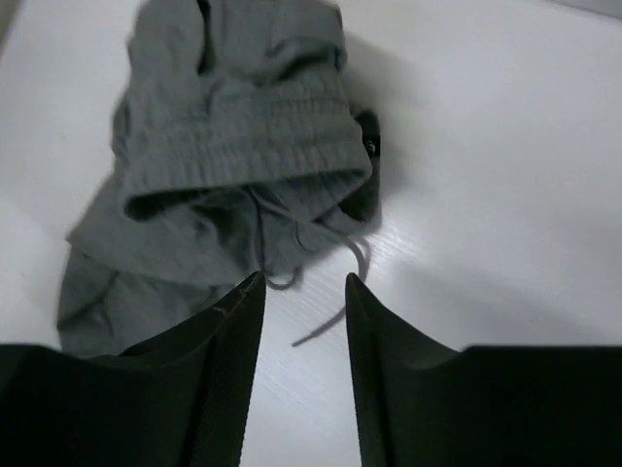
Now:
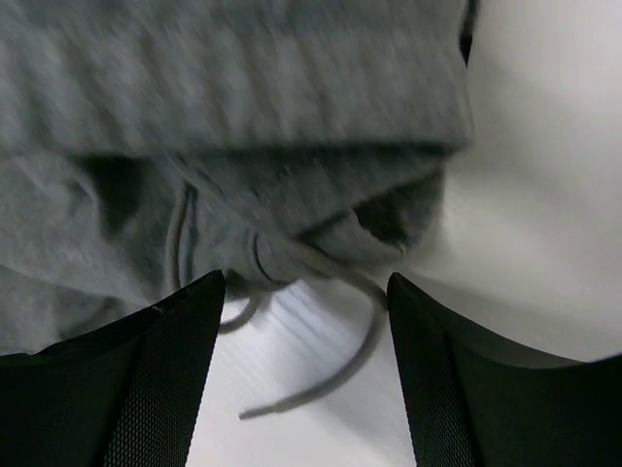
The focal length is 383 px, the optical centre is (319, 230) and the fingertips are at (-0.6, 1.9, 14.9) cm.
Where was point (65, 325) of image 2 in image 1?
[192, 305]
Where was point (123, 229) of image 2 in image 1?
[228, 242]
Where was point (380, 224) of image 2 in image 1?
[352, 211]
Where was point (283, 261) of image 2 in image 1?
[312, 238]
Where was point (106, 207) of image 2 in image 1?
[221, 232]
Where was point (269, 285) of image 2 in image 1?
[307, 254]
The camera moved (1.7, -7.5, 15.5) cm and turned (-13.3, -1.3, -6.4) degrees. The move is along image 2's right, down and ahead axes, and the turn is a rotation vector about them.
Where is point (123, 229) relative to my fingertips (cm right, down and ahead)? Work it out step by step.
Same point in image 1: (228, 242)
Lens distortion: small
Corrected for the turn = (228, 242) rotated by (13.3, 1.3, 6.4) degrees = (239, 142)
Disparity in x = 239 − 123 = 116 px
Pixels from centre = 239 − 319 = -80 px
Depth = (focal length × move right − pixels from centre × move ahead) / disparity = (383 × 1.7 − (-80) × 15.5) / 116 = (651.1 − (-1240)) / 116 = 1891.1 / 116 = 16.3 cm
Right of the camera = (x − centre x) × depth / focal length = (123 − 319) × 16.3 / 383 = -8.3 cm
Down from the camera = (y − centre y) × depth / focal length = (229 − 230) × 16.3 / 383 = 0.0 cm
Offset = (right, down, depth) − fingertips = (-8.3, 0.0, 16.3) − (-0.6, 1.9, 14.9) = (-7.7, -1.9, 1.4) cm
Between the fingers? no
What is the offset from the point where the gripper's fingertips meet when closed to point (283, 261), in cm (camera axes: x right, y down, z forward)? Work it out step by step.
Same point in image 1: (312, 238)
Lens distortion: small
Corrected for the turn = (312, 238) rotated by (13.3, 1.3, 6.4) degrees = (325, 148)
Disparity in y = 148 − 261 = -113 px
Pixels from centre = 148 − 230 = -82 px
Depth = (focal length × move down − pixels from centre × move ahead) / disparity = (383 × (-7.5) − (-82) × 15.5) / (-113) = (-2872.5 − (-1271)) / (-113) = -1601.5 / (-113) = 14.2 cm
Right of the camera = (x − centre x) × depth / focal length = (283 − 319) × 14.2 / 383 = -1.3 cm
Down from the camera = (y − centre y) × depth / focal length = (261 − 230) × 14.2 / 383 = 1.1 cm
Offset = (right, down, depth) − fingertips = (-1.3, 1.1, 14.2) − (-0.6, 1.9, 14.9) = (-0.7, -0.8, -0.7) cm
Between the fingers? maybe
